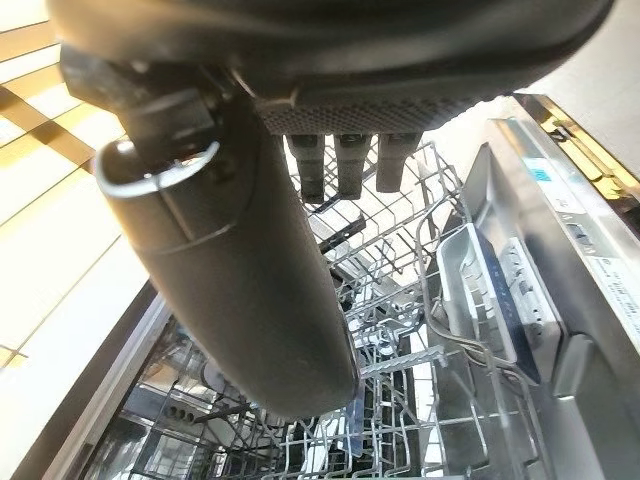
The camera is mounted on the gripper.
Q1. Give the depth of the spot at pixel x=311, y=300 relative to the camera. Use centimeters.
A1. 7.9

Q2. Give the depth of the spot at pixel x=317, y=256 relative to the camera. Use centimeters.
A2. 7.9

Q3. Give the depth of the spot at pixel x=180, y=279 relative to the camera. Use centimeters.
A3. 6.5

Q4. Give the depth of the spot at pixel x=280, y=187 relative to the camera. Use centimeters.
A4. 6.5

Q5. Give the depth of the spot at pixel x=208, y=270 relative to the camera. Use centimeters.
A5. 6.3

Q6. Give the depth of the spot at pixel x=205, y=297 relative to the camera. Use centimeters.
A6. 6.9

